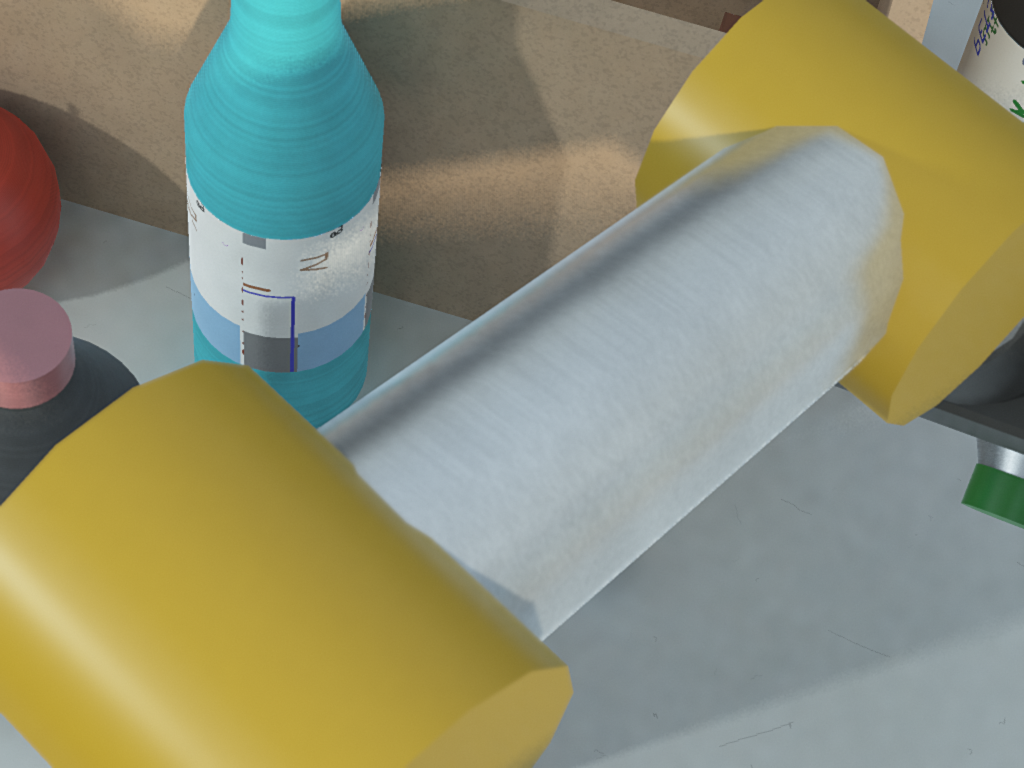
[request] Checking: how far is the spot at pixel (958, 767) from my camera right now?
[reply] 31.3in
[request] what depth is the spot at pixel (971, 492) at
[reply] 29.3in
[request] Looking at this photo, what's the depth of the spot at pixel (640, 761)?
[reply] 30.9in
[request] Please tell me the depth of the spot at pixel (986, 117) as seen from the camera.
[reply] 19.9in
